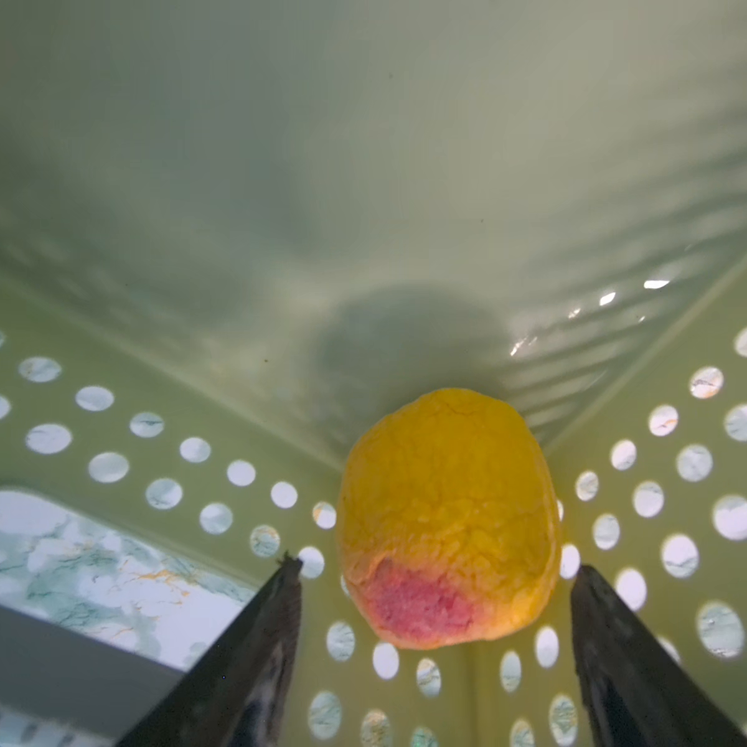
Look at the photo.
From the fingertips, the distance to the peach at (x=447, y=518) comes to 0.017 m.
